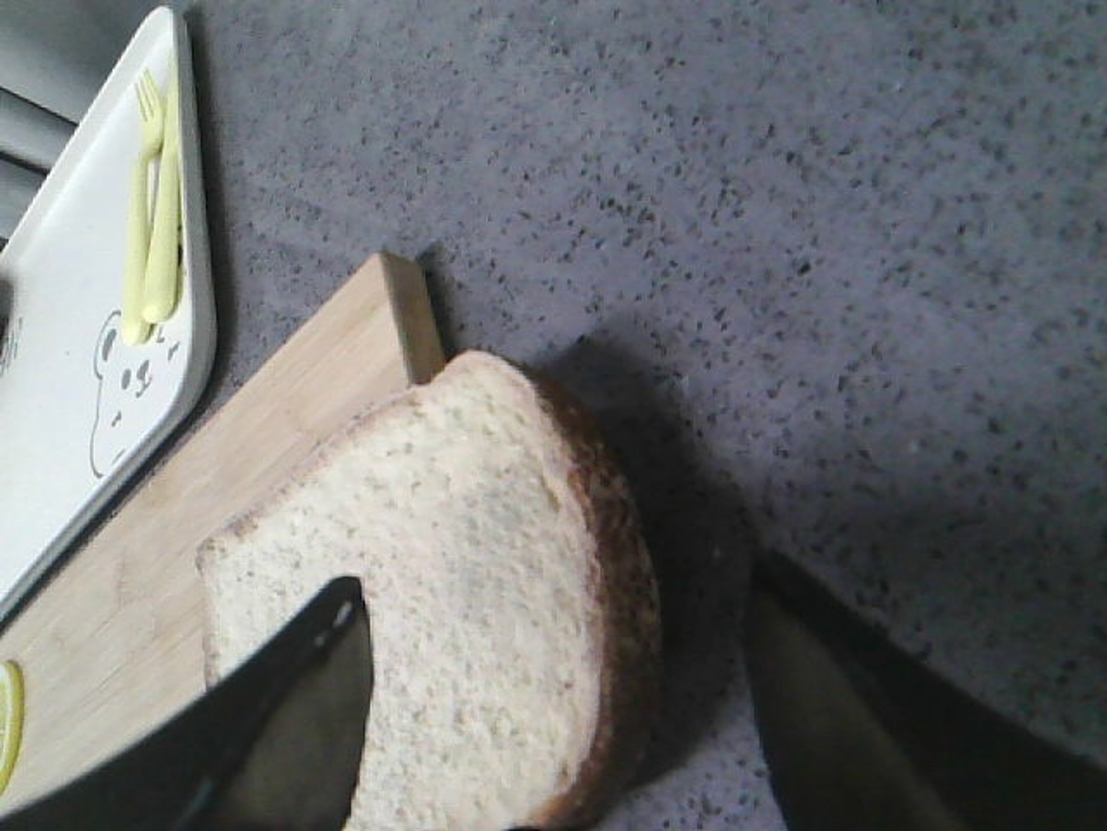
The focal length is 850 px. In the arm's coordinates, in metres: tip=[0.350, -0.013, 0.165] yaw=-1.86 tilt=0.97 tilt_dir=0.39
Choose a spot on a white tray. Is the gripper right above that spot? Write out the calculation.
White tray: at (90, 402)
Going straight down, the gripper lands at: (790, 644)
Error right in the image ≈ -0.363 m
Error up in the image ≈ 0.135 m
Image right, in the arm's axes = (cos(yaw), sin(yaw)) = (cos(-1.86), sin(-1.86)) = (-0.285, -0.958)
Image up, in the arm's axes = (-sin(yaw), cos(yaw)) = (0.958, -0.285)
Move = error right × image right + error up × image up = -0.363 × (-0.285, -0.958) + 0.135 × (0.958, -0.285) = (0.233, 0.309) m
New position = tip + move = (0.350, -0.013) + (0.233, 0.309) = (0.583, 0.296) m
Distance to move = √(0.233² + 0.309²) = 0.387 m
Lined up (within 0.02 m)? 0.387 ≥ 0.02, so no
